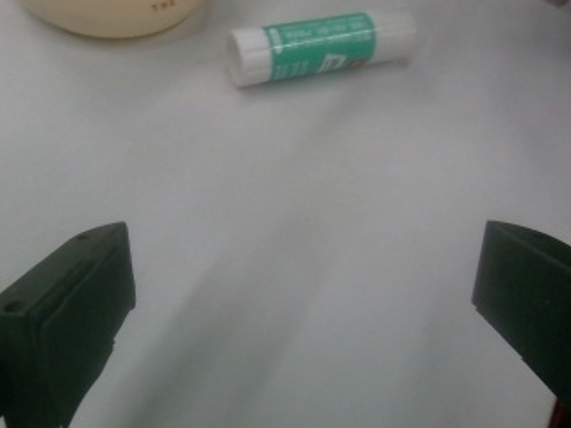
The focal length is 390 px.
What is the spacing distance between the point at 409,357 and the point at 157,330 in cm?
9.2

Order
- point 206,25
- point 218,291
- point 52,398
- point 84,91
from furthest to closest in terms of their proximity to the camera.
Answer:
point 206,25 → point 84,91 → point 218,291 → point 52,398

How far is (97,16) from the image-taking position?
16.9 cm

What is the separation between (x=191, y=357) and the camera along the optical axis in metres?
0.130

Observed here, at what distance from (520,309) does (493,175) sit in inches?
5.17

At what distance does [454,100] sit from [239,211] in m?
0.138

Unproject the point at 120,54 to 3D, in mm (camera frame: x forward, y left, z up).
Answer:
(184, 80, 78)

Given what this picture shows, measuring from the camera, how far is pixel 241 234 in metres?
0.155

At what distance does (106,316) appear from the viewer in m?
0.076

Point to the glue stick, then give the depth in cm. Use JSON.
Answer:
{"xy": [320, 47], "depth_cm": 18.3}

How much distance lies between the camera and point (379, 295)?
0.507 feet

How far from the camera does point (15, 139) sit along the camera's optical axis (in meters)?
0.153

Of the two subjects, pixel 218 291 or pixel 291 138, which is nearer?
pixel 218 291

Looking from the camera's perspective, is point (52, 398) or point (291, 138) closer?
point (52, 398)

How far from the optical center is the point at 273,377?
13.3cm

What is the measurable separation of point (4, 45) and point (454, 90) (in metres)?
0.230

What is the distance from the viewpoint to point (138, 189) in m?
0.154

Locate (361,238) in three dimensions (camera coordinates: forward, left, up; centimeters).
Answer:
(16.4, -3.2, -1.0)
